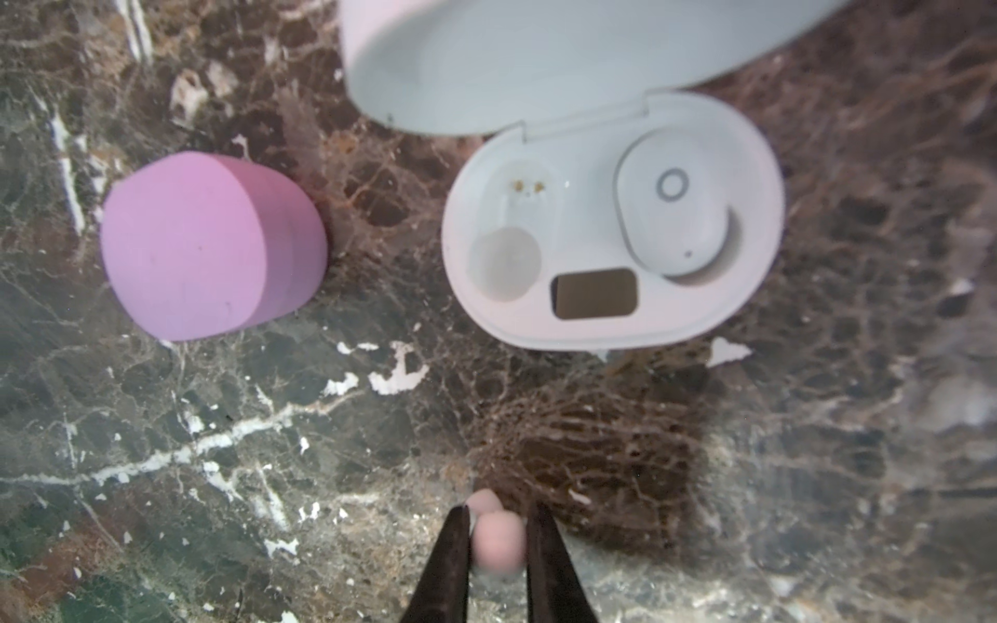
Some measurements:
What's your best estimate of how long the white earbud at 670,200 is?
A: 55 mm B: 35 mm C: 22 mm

C

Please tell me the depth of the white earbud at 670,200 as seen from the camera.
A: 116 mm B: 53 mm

B

